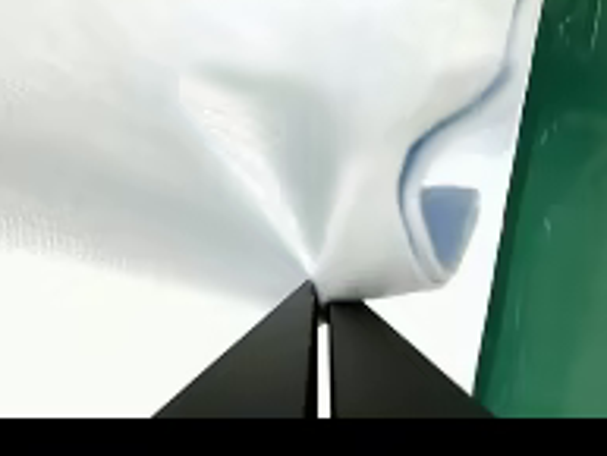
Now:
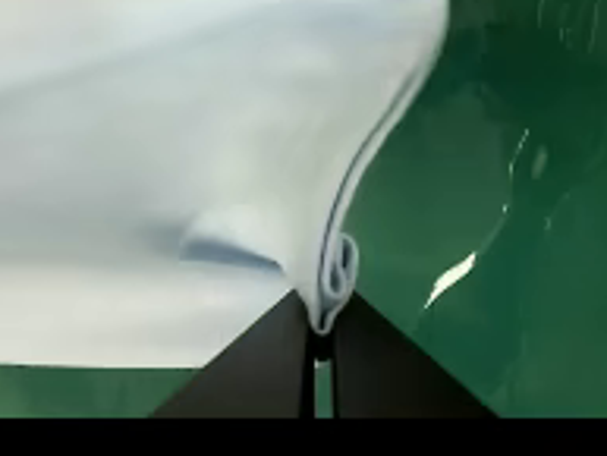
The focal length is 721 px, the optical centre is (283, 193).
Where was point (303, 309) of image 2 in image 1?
on the gripper
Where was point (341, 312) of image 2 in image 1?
on the gripper
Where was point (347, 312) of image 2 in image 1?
on the gripper
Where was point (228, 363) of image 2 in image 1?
on the gripper
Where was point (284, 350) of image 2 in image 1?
on the gripper
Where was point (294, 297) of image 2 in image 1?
on the gripper
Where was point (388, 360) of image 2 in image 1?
on the gripper
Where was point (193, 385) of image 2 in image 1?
on the gripper
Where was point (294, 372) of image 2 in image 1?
on the gripper
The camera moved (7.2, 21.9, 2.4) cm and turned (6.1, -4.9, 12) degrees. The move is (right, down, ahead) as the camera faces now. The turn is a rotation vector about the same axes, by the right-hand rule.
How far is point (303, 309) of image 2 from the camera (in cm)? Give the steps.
Same point in image 1: it moves with the camera, so can't triangulate
Depth ≈ 14.7 cm
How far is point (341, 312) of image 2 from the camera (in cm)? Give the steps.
Same point in image 1: it moves with the camera, so can't triangulate
Depth ≈ 14.4 cm
